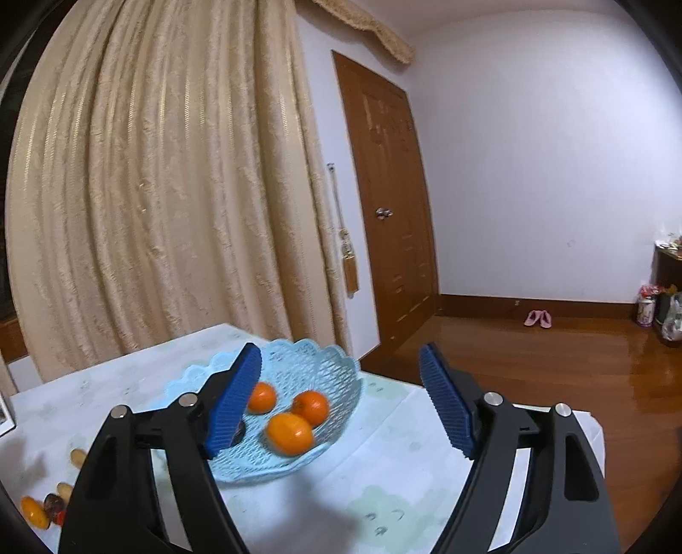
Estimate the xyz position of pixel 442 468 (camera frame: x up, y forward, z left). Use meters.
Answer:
(-0.148, 0.154, -0.082)

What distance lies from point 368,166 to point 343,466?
63.73 inches

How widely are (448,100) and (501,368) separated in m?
2.246

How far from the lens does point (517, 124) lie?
1.514m

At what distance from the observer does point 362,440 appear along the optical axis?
204 mm

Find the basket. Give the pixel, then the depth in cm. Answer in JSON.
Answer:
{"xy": [324, 367], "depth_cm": 28.5}

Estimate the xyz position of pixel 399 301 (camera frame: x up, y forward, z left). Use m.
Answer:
(-0.157, 1.815, -0.430)

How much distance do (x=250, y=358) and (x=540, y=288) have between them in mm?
2414

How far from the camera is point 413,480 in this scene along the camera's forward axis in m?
0.149

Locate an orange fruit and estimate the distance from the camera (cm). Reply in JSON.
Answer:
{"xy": [290, 433], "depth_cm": 18.7}

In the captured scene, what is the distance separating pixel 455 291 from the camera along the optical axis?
2.296 metres

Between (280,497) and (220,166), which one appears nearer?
(280,497)

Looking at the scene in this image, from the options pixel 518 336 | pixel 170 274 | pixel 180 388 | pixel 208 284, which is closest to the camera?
pixel 180 388

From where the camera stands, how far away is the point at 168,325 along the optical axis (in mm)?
634

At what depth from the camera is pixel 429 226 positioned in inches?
87.39

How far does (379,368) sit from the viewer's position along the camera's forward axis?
1637 mm

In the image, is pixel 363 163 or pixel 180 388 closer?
pixel 180 388

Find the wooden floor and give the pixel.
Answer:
[576,362]

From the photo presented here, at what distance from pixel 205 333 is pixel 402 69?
9.326ft

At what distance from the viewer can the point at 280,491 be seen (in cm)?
15.3
